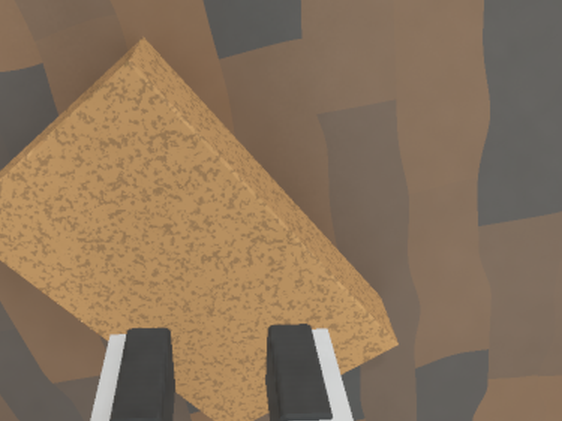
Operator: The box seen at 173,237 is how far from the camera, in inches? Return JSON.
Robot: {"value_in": 6.0}
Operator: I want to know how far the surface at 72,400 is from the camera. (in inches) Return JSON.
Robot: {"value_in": 9.0}
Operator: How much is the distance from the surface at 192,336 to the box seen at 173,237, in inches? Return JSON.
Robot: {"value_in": 1.7}
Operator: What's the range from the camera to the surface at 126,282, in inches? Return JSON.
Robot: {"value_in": 6.3}
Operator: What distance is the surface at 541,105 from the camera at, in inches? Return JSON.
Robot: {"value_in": 6.7}
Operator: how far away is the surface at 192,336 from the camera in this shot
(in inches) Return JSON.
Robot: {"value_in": 6.9}
